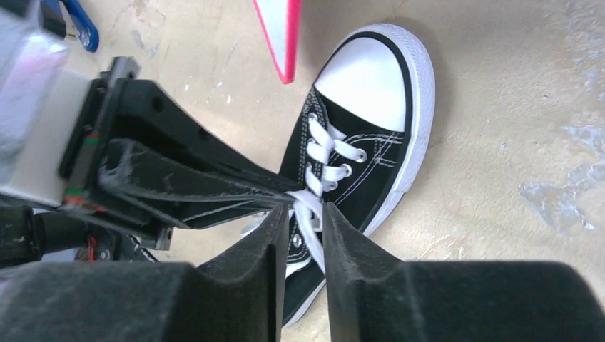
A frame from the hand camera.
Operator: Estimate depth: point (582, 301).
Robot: Depth: 0.032 m.
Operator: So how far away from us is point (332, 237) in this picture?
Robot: Somewhere near 0.099 m.
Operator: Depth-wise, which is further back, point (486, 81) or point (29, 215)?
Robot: Point (29, 215), I'd say.
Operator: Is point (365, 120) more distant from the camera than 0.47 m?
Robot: no
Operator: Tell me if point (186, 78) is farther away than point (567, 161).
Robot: yes
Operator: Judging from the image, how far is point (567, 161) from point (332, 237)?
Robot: ~0.149 m
